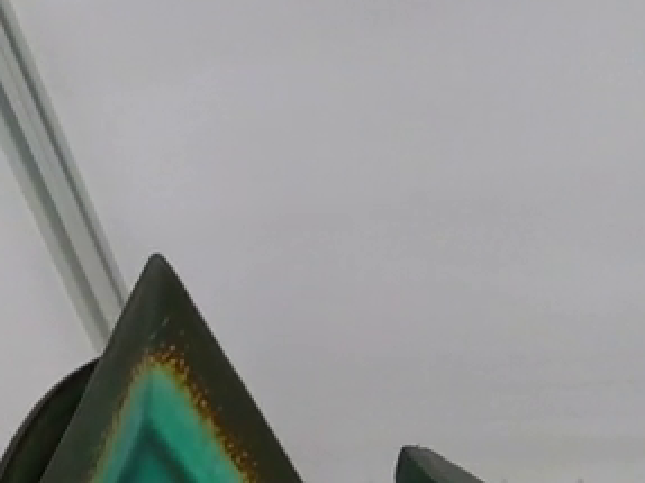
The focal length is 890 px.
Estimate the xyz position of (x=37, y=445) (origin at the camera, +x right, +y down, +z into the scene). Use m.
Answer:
(-0.080, 0.057, 0.234)

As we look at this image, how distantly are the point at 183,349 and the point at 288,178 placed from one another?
0.888 feet

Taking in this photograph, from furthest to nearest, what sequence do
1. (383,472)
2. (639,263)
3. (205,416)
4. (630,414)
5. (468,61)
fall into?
(383,472)
(630,414)
(639,263)
(468,61)
(205,416)

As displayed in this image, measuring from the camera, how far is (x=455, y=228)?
0.560 meters

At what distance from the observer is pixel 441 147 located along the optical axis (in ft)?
1.759

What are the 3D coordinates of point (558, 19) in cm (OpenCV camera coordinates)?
(11.8, -11.2, 49.4)

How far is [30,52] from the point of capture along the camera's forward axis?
1.798 ft

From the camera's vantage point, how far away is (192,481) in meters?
0.301

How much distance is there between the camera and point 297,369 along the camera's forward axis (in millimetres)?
638

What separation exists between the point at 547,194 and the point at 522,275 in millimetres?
56

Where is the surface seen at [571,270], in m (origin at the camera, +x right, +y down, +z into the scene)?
(0.149, 0.020, 0.564)

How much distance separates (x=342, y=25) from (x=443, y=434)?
0.986 ft

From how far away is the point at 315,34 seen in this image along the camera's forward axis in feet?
1.692

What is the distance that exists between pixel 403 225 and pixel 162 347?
297 mm

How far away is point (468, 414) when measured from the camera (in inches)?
24.96

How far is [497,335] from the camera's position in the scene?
59.6cm

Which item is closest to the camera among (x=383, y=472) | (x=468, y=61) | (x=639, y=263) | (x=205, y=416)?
(x=205, y=416)

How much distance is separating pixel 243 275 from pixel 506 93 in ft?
0.666

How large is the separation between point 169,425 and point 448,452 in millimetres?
401

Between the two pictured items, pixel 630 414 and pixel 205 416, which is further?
pixel 630 414

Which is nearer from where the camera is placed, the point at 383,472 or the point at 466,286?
the point at 466,286

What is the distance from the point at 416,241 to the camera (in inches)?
22.44
